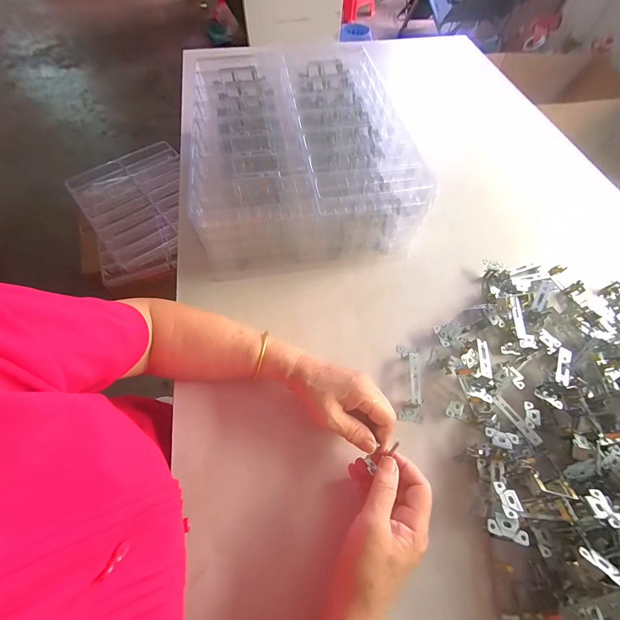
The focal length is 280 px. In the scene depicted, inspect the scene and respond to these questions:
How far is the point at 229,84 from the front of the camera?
528mm

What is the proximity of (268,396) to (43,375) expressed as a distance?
22.9 cm

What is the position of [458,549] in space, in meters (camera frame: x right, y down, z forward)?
(0.166, 0.267, 0.314)

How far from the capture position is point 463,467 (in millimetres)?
350

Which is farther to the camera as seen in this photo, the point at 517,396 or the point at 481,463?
the point at 517,396

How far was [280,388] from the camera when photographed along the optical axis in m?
0.381

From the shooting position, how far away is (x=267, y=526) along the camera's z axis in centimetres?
31.2

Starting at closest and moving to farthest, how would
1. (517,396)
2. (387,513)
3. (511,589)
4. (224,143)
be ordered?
1. (387,513)
2. (511,589)
3. (517,396)
4. (224,143)

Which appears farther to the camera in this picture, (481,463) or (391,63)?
(391,63)

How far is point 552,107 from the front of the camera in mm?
1415

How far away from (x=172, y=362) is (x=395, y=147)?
1.559 ft

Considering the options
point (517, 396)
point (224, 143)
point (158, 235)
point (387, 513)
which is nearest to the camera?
point (387, 513)

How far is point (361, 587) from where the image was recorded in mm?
233

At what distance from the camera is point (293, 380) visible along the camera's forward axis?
33.1 centimetres

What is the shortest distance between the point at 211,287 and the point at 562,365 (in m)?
0.527

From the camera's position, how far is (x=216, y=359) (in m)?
0.352

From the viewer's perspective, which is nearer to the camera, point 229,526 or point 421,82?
point 229,526

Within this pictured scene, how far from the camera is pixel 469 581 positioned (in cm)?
30.2

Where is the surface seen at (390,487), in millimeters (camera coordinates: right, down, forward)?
(79, 174, 275)

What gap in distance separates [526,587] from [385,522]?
0.185 metres

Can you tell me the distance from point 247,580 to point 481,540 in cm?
25.7

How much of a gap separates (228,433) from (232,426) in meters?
0.010

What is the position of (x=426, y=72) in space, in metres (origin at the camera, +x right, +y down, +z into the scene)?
(0.414, -0.843, 1.002)
